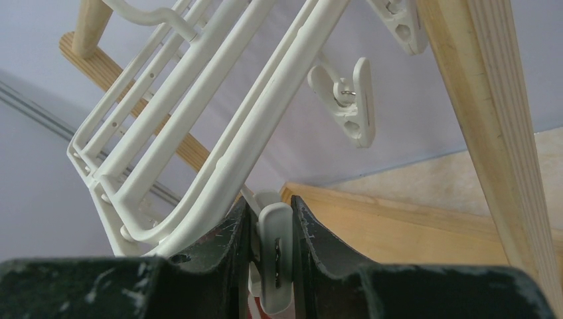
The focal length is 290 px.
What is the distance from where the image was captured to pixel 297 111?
1.976ft

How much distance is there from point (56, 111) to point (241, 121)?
2.987 ft

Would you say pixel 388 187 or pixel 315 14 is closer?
pixel 315 14

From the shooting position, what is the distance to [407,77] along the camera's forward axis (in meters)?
0.484

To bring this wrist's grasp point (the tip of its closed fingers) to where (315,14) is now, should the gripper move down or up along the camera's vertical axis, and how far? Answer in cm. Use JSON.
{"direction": "up", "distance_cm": 8.7}

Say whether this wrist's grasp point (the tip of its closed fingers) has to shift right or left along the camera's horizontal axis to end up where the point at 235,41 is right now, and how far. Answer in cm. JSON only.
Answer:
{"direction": "left", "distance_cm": 2.8}

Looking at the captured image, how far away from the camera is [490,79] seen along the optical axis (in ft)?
0.380

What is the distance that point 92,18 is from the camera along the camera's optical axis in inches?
12.11

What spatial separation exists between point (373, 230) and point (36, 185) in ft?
2.810

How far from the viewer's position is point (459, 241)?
0.457 meters

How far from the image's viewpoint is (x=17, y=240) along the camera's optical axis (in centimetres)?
69.9

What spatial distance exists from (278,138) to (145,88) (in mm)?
449

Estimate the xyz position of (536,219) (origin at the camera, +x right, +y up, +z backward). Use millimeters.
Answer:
(165, -38, -184)

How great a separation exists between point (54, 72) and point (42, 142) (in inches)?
9.26

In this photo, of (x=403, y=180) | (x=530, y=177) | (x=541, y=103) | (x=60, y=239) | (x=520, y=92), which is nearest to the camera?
(x=520, y=92)

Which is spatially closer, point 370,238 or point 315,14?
point 315,14

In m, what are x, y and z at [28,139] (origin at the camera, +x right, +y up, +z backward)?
(-0.683, 0.060, -0.764)

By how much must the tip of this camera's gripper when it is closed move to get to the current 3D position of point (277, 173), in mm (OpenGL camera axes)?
(-9, -13, -643)

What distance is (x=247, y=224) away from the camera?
0.331ft

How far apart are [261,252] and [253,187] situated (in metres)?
0.756

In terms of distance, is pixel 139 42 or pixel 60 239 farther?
pixel 60 239

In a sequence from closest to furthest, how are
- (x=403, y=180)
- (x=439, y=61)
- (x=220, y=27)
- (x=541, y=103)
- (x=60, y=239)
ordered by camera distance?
(x=439, y=61) < (x=220, y=27) < (x=541, y=103) < (x=403, y=180) < (x=60, y=239)

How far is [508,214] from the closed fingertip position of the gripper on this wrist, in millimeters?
139

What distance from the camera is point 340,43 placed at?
468 millimetres

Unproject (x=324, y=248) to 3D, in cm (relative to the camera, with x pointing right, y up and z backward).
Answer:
(1.2, -2.5, -8.1)

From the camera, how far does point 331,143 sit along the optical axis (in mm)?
650

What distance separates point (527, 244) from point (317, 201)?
53.9 centimetres
